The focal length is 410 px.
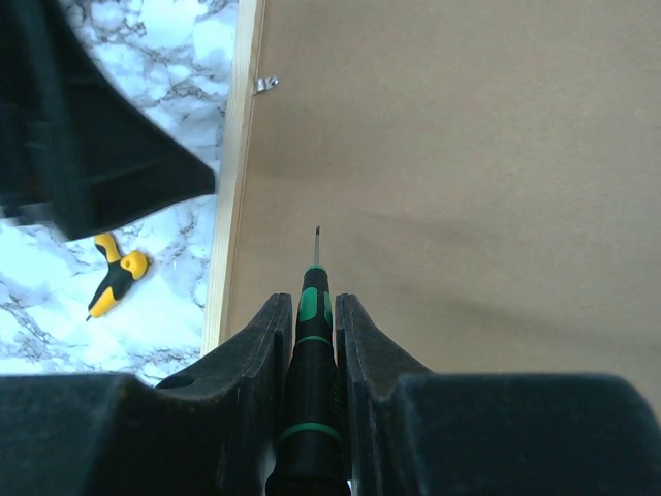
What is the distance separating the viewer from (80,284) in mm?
360

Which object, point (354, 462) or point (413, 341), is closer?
point (354, 462)

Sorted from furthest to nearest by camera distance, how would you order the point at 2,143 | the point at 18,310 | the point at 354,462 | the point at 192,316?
1. the point at 18,310
2. the point at 192,316
3. the point at 2,143
4. the point at 354,462

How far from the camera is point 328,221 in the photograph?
0.823ft

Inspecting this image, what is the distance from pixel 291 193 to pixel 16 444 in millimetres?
235

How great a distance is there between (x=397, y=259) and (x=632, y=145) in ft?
0.415

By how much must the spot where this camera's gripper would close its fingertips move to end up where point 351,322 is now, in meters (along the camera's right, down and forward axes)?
(0.011, 0.000, -0.041)

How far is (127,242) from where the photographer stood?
33.4 cm

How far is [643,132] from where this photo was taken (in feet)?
0.611

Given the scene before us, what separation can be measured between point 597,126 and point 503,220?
0.201 feet

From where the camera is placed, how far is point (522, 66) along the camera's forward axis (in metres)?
0.205

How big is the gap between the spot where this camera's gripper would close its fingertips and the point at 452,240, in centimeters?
10.6

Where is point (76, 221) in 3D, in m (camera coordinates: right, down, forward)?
(-0.107, -0.012, 0.167)

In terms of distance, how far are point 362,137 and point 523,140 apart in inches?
3.45

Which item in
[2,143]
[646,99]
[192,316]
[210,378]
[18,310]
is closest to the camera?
[210,378]

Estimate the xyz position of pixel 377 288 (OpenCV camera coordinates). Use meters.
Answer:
(0.026, 0.023, 0.241)

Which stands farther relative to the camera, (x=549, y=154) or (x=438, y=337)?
(x=438, y=337)

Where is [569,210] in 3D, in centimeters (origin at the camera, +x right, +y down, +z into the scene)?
(11.7, -2.0, 20.0)

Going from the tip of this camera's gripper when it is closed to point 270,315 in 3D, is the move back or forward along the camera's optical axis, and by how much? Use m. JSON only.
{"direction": "back", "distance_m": 0.033}

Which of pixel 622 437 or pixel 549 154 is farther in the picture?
pixel 549 154

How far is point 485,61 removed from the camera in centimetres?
21.1

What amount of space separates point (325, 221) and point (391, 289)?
0.191ft

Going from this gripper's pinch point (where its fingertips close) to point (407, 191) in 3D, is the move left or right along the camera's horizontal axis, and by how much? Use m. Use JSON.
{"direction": "right", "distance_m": 0.048}

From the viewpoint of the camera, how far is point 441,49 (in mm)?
220

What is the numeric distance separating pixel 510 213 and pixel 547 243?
0.077 ft

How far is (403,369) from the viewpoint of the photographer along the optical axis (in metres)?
0.079

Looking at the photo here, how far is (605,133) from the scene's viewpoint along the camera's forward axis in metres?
0.192
